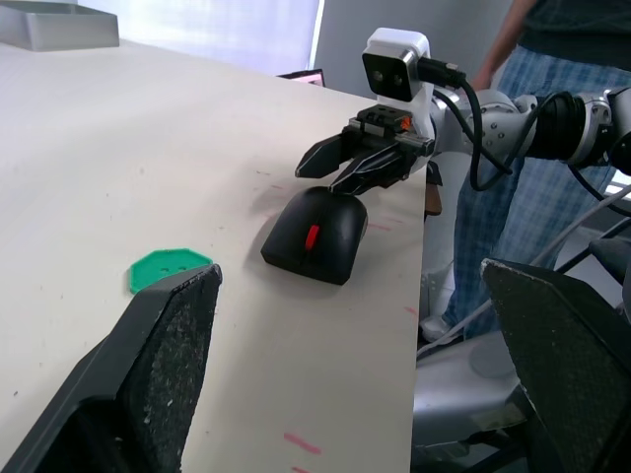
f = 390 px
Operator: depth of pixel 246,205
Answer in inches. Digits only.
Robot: 12.3
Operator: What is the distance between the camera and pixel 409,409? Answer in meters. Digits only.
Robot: 0.178
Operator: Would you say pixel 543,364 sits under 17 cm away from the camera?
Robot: yes
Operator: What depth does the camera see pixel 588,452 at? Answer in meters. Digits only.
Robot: 0.066
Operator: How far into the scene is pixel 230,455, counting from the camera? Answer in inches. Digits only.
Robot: 5.7
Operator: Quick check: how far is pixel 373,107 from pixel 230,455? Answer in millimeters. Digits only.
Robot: 280
